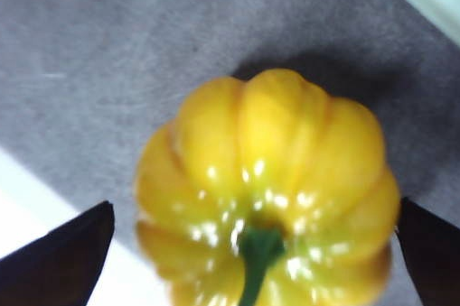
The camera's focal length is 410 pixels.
Shift the hand to face the yellow-orange ribbed pumpkin located at (266, 190): how much over and up or down in centimeters? Just the number. Use signs: + is right and down.
+0.2, -1.7
